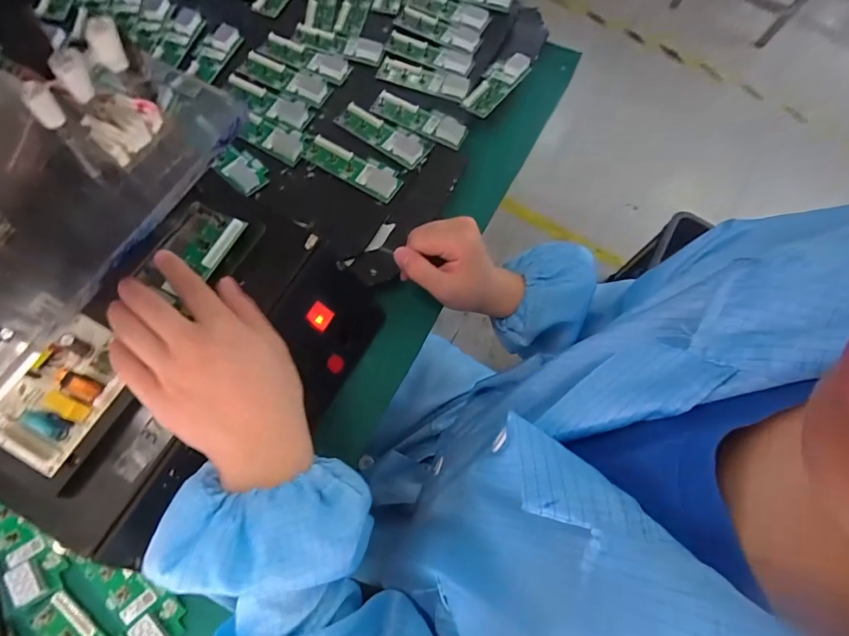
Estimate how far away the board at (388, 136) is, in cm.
43.4
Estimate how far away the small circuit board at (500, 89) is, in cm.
46.1
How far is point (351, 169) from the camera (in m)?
0.418
